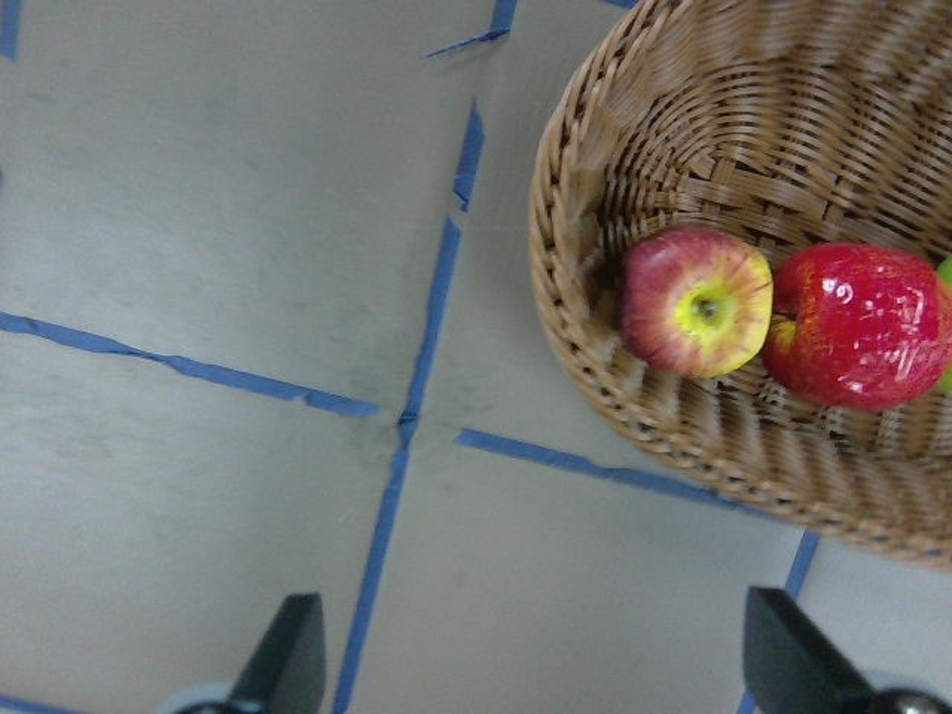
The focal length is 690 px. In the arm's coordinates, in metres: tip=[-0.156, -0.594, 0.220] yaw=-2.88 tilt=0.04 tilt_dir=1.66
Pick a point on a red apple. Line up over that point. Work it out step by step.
Red apple: pixel (699, 286)
Where the gripper would land: (505, 409)
Error right in the image ≈ 0.080 m
Error up in the image ≈ 0.070 m
Image right, in the arm's axes = (cos(yaw), sin(yaw)) = (cos(-2.88), sin(-2.88)) = (-0.966, -0.259)
Image up, in the arm's axes = (-sin(yaw), cos(yaw)) = (0.259, -0.966)
Move = error right · image right + error up · image up = 0.080 · (-0.966, -0.259) + 0.070 · (0.259, -0.966) = (-0.059, -0.088) m
New position = tip + move = (-0.156, -0.594) + (-0.059, -0.088) = (-0.215, -0.682) m
Distance to move = √((-0.059)² + (-0.088)²) = 0.106 m
Lined up before the move (within 0.02 m)? 0.106 ≥ 0.02, so no
